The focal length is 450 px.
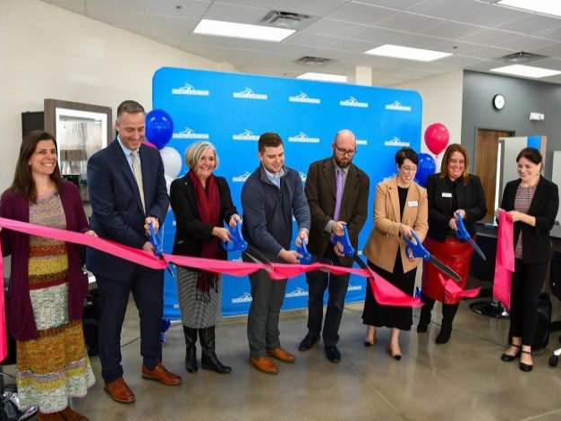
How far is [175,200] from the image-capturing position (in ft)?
9.08

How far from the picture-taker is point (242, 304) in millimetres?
4159

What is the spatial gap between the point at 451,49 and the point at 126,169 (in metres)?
6.67

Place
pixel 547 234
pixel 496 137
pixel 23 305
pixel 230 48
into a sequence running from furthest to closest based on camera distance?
pixel 496 137
pixel 230 48
pixel 547 234
pixel 23 305

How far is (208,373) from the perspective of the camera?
301 cm

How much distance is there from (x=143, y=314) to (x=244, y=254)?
716 millimetres

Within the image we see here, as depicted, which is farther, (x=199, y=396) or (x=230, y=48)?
(x=230, y=48)

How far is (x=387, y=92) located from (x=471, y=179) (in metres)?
1.38

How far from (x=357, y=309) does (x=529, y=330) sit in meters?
1.67

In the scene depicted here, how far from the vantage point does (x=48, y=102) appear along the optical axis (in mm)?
4681

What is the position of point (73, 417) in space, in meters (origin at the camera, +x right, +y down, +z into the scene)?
(-1.09, 1.10, 2.38)

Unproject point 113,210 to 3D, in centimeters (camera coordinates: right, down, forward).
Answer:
(-90, 0, 242)

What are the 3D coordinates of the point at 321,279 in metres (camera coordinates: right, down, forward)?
(0.30, 0.50, 3.29)

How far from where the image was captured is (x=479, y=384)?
2.94 m

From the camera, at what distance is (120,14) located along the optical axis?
5839 mm

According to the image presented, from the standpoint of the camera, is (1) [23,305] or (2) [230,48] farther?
(2) [230,48]

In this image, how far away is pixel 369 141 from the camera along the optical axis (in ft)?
14.5

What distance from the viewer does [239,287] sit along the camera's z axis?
4136 mm

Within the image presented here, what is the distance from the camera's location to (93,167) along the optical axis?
2.41m

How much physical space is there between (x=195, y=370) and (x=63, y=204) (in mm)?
1451

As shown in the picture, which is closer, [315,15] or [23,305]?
[23,305]

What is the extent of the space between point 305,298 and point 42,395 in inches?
104

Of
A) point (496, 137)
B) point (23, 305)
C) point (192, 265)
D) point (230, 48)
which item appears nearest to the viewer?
point (23, 305)
